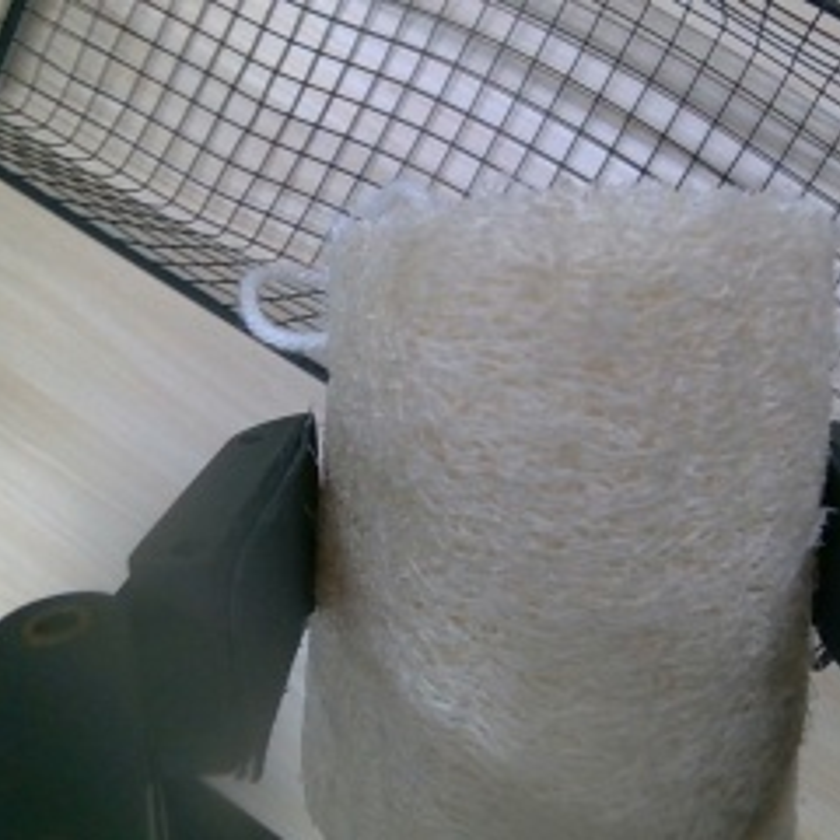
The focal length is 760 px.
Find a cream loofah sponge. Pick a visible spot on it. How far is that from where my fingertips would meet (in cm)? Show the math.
Where the fingertips would meet: pixel (541, 478), depth ≈ 11.2 cm
Cream loofah sponge: pixel (565, 526), depth ≈ 7.0 cm
Ahead = object depth - fingertip depth = 7.0 - 11.2 = -4.2 cm
Right of the fingertips ≈ -0.1 cm
Down from the fingertips ≈ 0.1 cm
Total distance = √(ahead² + right² + down²) = √((-4.2)² + (-0.1)² + 0.1²) = 4.2 cm
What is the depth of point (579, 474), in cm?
6.9
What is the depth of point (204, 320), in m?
0.303
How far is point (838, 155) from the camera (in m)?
0.247
